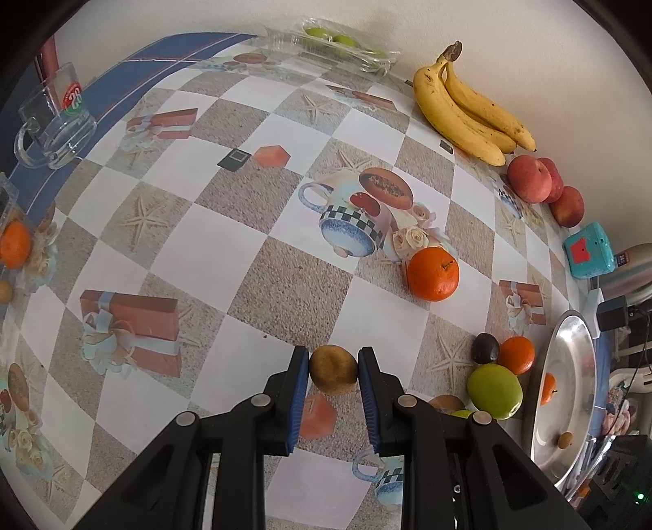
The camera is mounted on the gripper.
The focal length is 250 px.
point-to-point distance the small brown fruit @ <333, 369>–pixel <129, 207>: 19.6 centimetres
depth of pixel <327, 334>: 16.0 centimetres
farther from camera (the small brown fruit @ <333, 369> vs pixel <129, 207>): pixel <129, 207>
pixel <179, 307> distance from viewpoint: 14.0 centimetres
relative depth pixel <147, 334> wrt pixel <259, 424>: 6.1 centimetres
